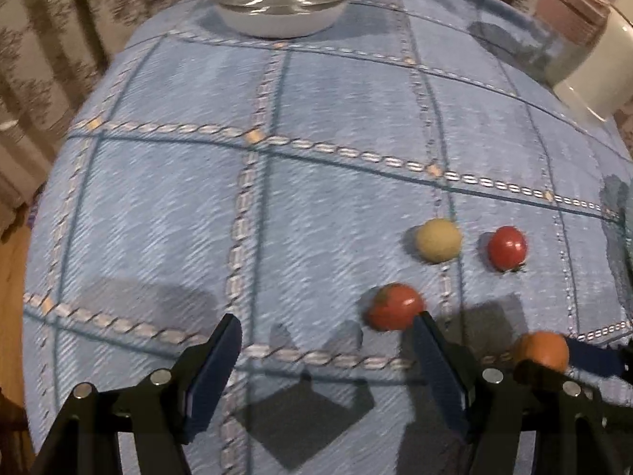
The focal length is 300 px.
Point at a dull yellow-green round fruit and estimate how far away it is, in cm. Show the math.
Position in the image: (438, 241)
Edge pixels: (428, 220), (448, 261)
Span in pixels = sqrt((448 - 428)^2 + (261 - 220)^2) = 46 px
Physical span ≈ 2.7 cm
Depth = focal length * physical span / span in pixels = 300 * 2.7 / 46 = 17.6 cm
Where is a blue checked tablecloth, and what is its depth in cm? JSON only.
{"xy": [329, 139], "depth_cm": 19.4}
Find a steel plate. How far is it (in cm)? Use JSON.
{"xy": [281, 0], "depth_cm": 22.6}
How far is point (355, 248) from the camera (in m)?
0.172
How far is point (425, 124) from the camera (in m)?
0.213
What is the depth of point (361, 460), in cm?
13.0
